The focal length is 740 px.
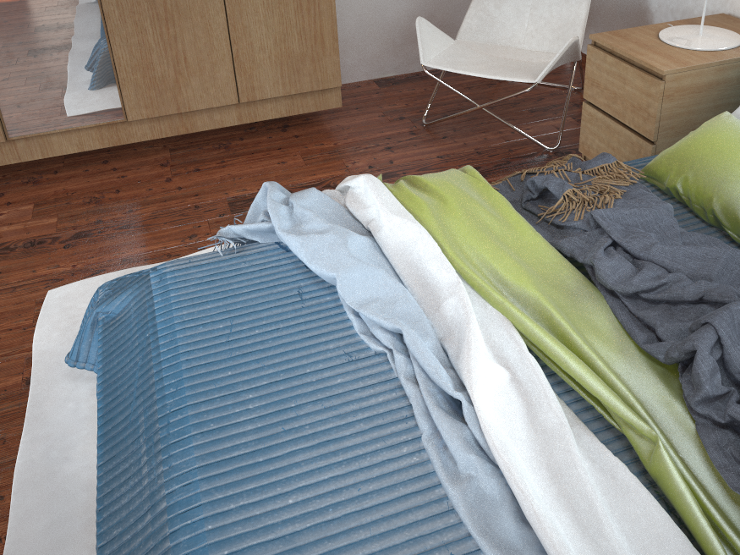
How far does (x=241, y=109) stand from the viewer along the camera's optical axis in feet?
9.91

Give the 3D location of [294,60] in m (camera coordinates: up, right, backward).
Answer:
(0.88, -0.31, -2.94)

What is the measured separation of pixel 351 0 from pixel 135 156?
50.1 inches

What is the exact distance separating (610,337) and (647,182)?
2.63 feet

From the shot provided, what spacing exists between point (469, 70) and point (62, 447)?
6.45ft

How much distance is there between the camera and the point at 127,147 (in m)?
3.21

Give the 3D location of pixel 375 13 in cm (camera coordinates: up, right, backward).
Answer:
(131, 3, -354)

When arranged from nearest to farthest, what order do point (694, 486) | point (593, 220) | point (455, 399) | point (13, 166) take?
point (694, 486), point (455, 399), point (593, 220), point (13, 166)

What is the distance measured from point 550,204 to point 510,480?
95cm

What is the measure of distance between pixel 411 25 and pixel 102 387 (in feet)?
8.47

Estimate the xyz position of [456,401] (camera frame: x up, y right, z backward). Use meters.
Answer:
(-0.23, 0.17, -1.47)

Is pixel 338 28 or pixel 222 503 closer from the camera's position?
pixel 222 503

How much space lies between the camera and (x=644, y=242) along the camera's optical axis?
1.62m

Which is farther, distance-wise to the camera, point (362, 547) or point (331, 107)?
point (331, 107)

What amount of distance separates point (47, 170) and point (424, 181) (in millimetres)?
1839

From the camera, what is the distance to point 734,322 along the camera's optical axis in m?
1.31

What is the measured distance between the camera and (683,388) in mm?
1318

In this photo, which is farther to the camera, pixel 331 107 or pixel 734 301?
pixel 331 107

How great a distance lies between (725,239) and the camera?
1.86 m

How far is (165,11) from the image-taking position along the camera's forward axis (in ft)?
8.78

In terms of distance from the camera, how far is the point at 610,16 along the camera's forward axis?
136 inches

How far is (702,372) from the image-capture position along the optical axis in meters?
1.26

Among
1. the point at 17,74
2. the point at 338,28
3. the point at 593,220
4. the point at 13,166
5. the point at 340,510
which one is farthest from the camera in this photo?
the point at 338,28
